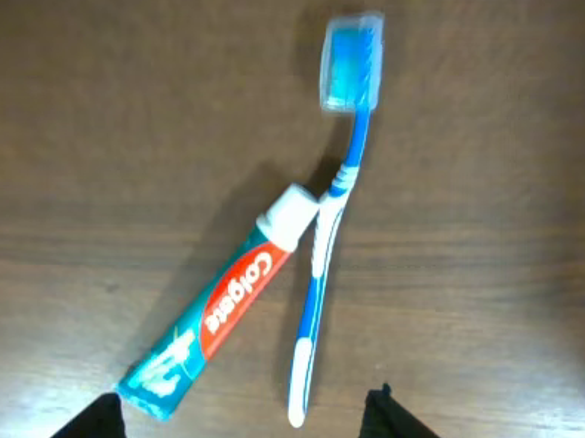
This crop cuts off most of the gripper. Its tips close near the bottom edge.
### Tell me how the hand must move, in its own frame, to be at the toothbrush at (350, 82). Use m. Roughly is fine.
Right: 0.04 m, then up: 0.05 m, then forward: 0.14 m

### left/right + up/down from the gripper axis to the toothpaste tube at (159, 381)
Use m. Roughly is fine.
Left: 0.04 m, then down: 0.09 m

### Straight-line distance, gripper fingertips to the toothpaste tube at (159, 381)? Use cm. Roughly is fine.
16 cm

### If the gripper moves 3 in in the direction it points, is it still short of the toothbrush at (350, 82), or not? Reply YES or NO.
YES

